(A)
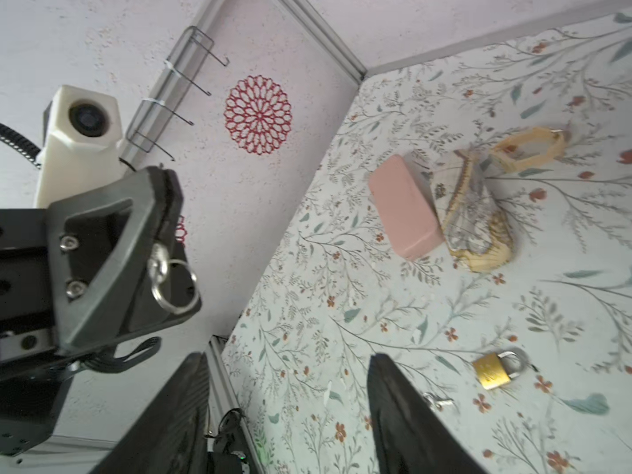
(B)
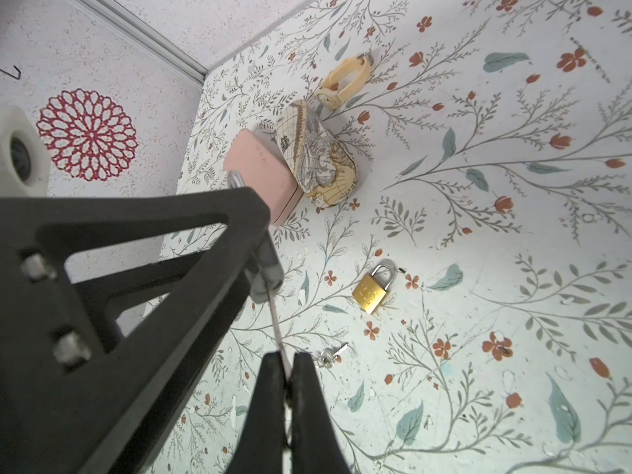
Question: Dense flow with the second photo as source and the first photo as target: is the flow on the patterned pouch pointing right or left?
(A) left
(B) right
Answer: (B) right

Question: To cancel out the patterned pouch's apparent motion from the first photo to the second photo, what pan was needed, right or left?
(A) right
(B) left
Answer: (B) left

